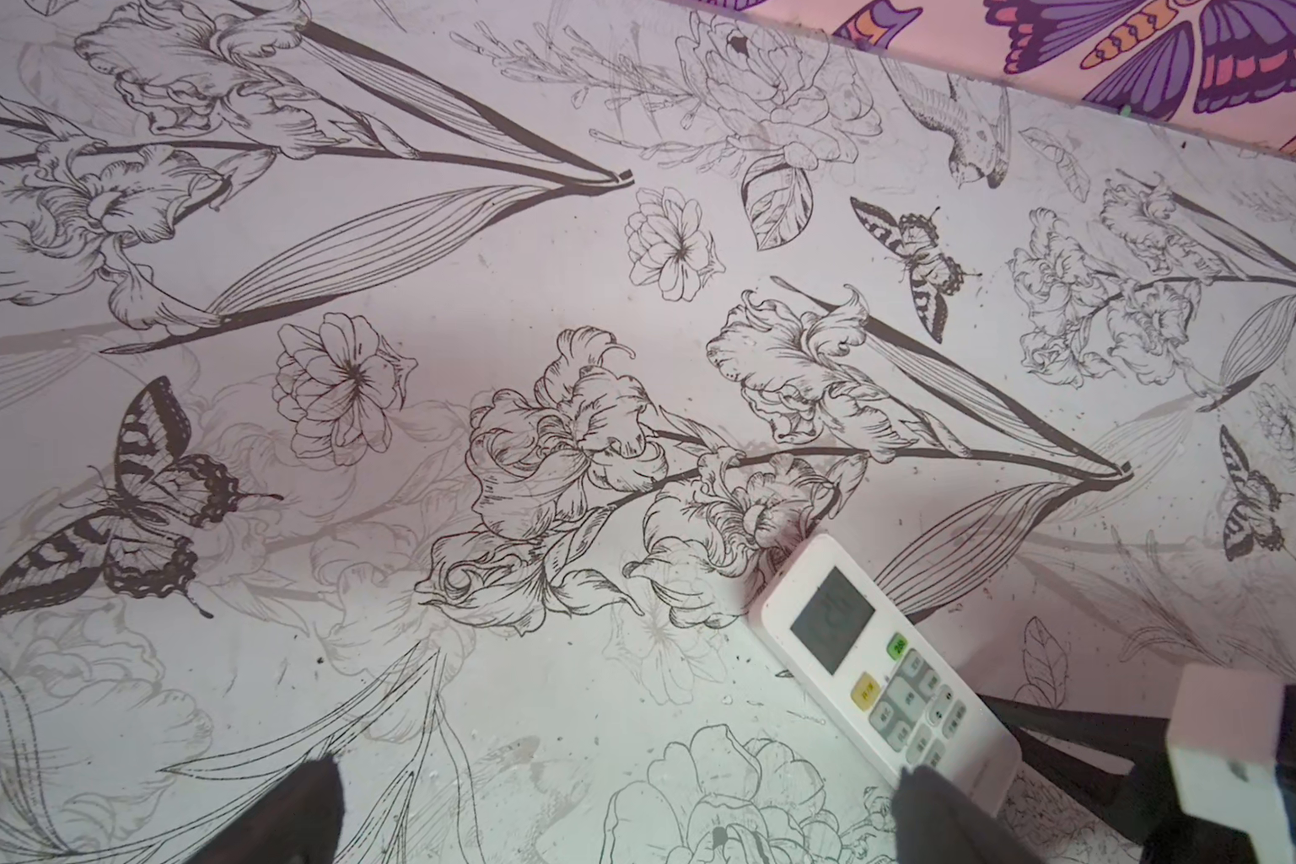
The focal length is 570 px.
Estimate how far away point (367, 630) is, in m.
0.217
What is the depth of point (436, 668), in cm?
22.0
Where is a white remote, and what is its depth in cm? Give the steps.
Location: (868, 667)
Opposite edges: (783, 571), (996, 810)
Size in the image = √((996 − 783)² + (810 − 571)²) = 320 px
Actual size ≈ 13.7 cm
Distance from the camera = focal length × actual size / size in the image = 570 × 13.7 / 320 = 24.4 cm
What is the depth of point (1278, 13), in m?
0.425
